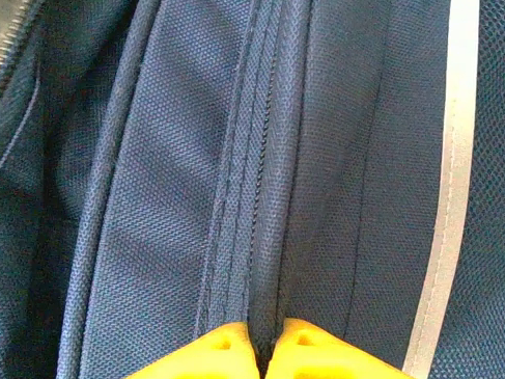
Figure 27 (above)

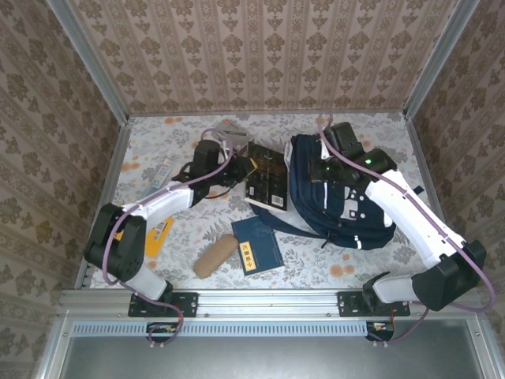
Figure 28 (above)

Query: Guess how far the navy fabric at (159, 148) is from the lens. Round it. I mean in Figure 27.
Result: ~0.11 meters
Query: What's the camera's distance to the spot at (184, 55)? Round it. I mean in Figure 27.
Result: ~0.12 meters
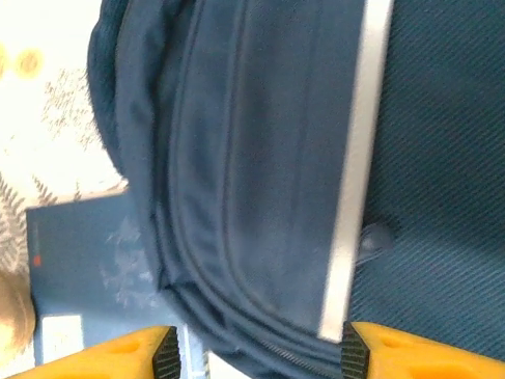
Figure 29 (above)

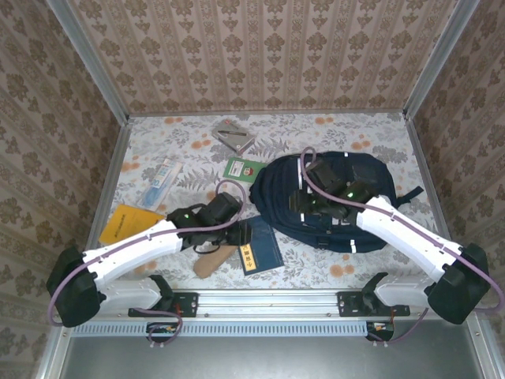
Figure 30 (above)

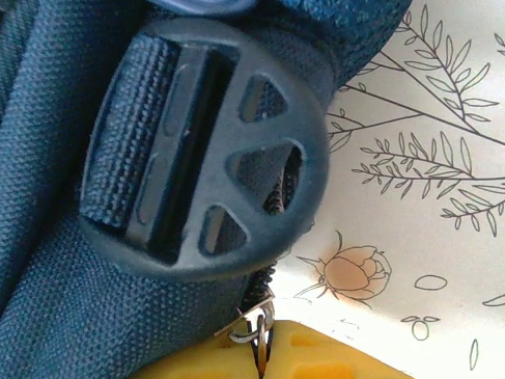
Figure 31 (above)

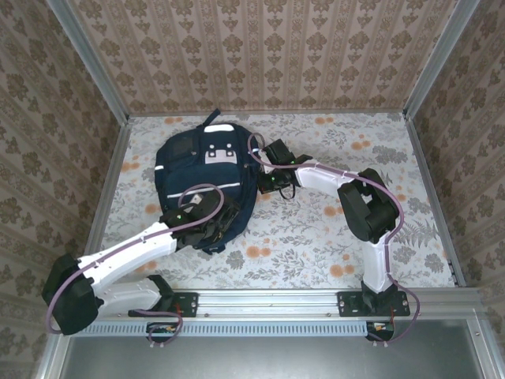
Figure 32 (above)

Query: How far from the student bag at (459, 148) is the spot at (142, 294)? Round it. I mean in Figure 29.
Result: ~0.20 meters
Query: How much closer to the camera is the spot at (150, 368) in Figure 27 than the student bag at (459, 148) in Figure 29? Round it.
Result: 0.09 meters
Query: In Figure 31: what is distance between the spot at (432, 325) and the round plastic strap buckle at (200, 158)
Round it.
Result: ~0.09 meters
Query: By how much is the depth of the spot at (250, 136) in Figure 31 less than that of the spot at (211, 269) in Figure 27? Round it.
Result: 0.04 meters
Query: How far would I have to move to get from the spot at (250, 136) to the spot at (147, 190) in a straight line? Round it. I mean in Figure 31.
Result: ~0.02 meters
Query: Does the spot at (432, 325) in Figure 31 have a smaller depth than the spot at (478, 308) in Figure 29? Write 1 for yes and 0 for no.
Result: 1
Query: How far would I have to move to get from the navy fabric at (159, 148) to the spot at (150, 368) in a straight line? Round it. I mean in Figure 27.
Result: ~0.06 meters
